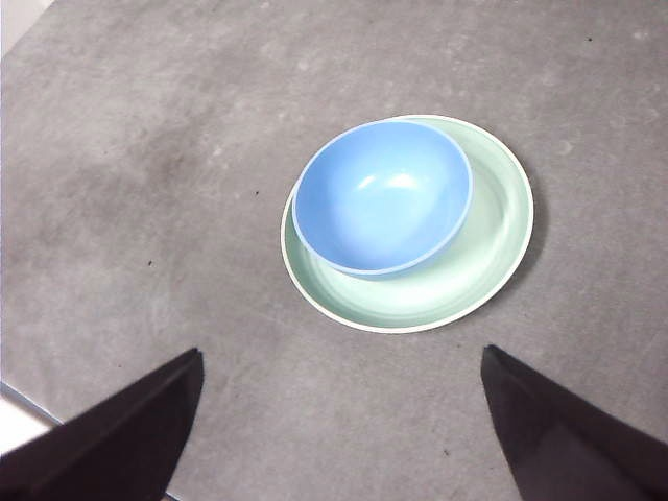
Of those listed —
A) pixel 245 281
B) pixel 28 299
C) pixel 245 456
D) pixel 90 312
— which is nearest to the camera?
pixel 245 456

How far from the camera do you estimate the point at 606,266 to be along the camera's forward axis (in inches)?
13.26

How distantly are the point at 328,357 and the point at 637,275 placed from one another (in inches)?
8.97

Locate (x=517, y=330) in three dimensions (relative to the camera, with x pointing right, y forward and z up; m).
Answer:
(0.123, 0.333, -0.057)

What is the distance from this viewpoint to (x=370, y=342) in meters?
0.358

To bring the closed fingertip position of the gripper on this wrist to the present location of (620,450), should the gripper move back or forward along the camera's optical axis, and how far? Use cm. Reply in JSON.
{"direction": "back", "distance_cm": 4.9}

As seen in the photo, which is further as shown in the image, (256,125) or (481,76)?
(256,125)

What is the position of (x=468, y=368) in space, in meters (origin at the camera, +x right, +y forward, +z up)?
(0.088, 0.330, -0.084)

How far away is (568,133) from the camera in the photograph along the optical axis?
15.63 inches

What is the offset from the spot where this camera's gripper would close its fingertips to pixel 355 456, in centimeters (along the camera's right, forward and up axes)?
(0.8, 20.0, -11.3)

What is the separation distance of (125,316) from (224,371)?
12.1 cm

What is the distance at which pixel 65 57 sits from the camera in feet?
2.206

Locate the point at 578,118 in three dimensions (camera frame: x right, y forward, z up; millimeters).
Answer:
(200, 401, 111)

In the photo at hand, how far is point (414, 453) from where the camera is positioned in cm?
31.4

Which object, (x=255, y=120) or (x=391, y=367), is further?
(x=255, y=120)

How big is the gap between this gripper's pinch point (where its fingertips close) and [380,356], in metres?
0.235

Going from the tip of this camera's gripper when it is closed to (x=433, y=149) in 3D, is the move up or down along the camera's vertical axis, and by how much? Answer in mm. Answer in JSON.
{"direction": "up", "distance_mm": 109}

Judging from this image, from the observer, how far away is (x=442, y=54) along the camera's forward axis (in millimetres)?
480

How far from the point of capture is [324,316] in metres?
0.380

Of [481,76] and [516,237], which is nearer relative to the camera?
[516,237]

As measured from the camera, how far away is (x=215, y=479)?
0.341m

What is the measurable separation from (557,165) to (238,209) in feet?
0.940

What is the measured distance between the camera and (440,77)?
0.466m

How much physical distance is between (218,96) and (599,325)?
1.472 feet

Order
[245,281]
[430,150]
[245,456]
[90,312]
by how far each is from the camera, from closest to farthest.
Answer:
[245,456], [430,150], [245,281], [90,312]

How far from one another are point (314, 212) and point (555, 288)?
7.55 inches

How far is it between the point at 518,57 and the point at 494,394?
1.385ft
